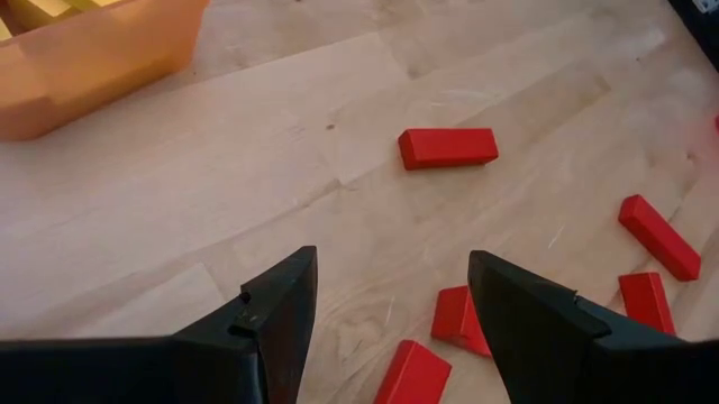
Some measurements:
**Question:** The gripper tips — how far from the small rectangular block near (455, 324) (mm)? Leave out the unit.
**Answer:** 122

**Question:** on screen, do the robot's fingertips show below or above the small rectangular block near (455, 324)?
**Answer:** above

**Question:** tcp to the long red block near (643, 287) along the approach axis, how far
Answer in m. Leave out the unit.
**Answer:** 0.162

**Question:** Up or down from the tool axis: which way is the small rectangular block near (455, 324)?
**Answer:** down

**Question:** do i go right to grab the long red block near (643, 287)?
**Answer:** yes

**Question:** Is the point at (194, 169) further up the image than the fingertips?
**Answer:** yes

